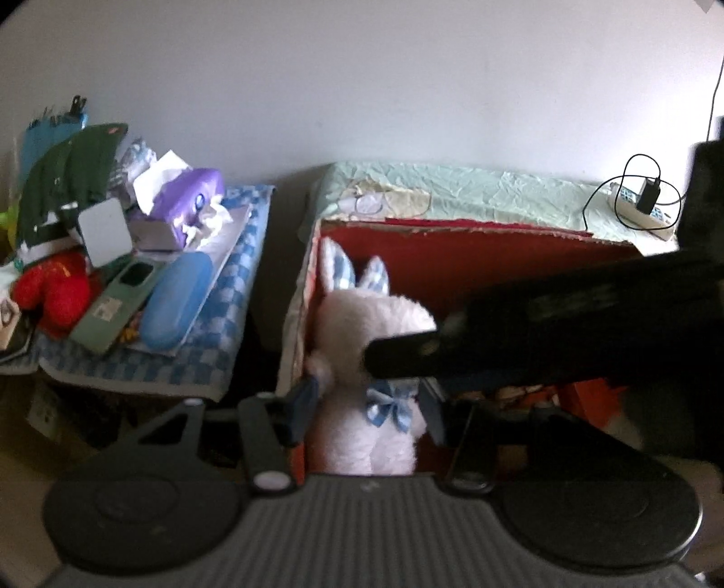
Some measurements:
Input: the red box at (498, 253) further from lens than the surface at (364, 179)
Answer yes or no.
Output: No
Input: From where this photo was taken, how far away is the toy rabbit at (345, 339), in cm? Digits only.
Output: 16.4
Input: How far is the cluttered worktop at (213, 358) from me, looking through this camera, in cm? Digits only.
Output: 31.6
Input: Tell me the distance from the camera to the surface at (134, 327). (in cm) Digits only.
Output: 32.0
